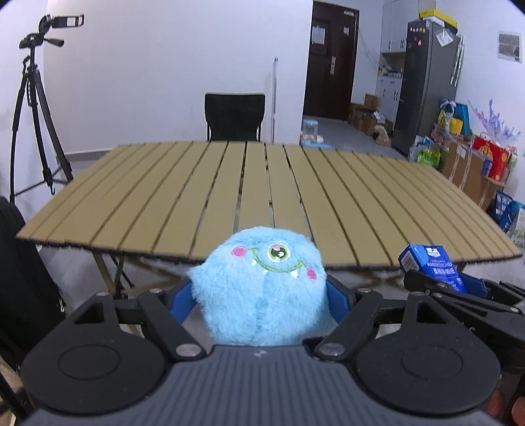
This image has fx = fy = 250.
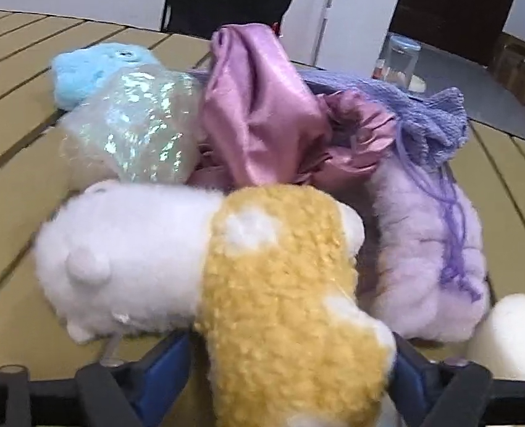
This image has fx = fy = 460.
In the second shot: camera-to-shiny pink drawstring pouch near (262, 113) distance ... 0.173 meters.
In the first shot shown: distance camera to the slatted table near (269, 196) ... 0.483 meters.
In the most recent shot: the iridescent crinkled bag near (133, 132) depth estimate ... 0.183 meters.
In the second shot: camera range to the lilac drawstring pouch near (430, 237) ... 0.177 meters.
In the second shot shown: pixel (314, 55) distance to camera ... 1.645 meters.
